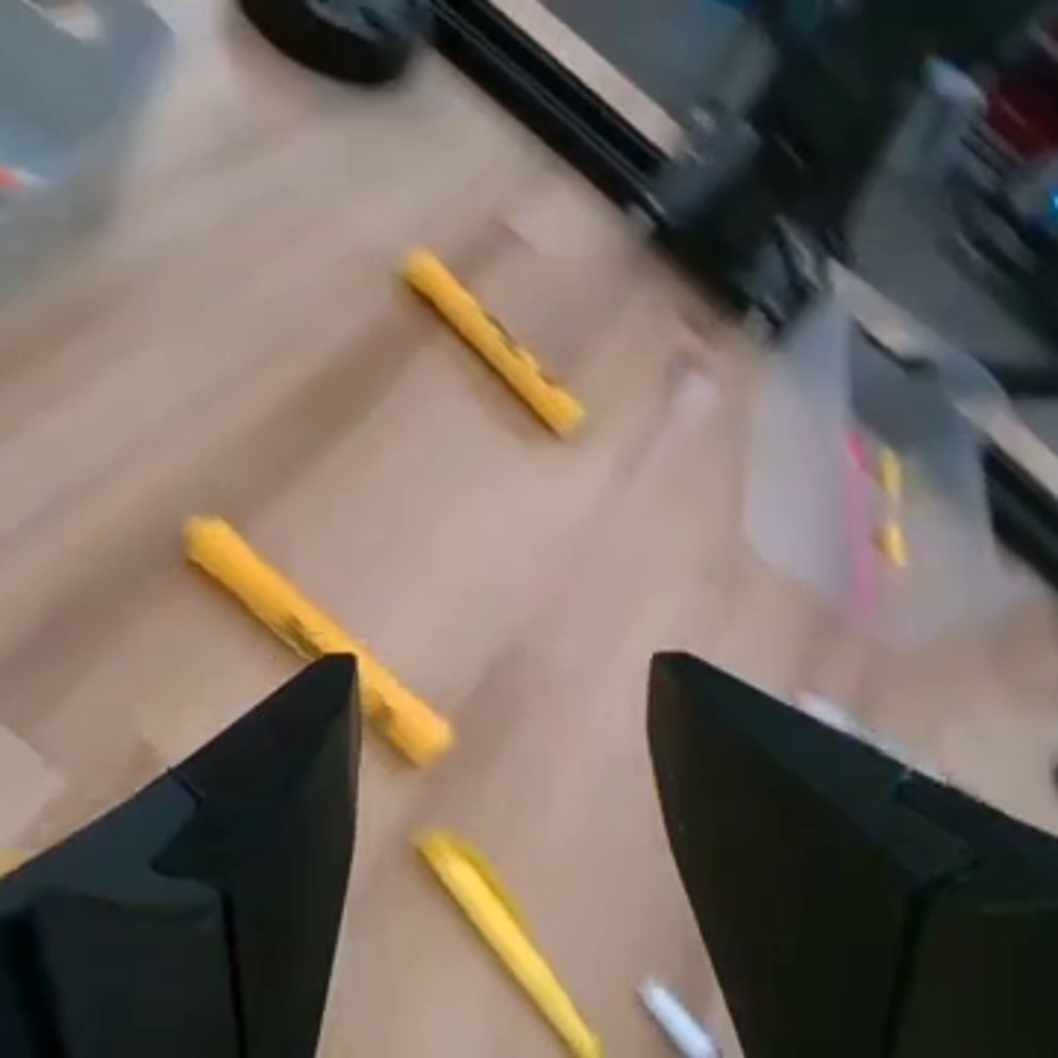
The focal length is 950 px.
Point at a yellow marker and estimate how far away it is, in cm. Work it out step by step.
Pixel: (421, 733)
Opposite edges: (189, 521), (442, 754)
Apparent size = √((442 - 189)² + (754 - 521)²) = 344 px
Real size ≈ 12.4 cm
Distance from the camera = focal length · real size / apparent size = 950 · 12.4 / 344 = 34.2 cm
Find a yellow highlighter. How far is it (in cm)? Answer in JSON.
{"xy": [454, 856], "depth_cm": 32.7}
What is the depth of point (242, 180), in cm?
48.1
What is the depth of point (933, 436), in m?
0.63
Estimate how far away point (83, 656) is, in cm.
31.3
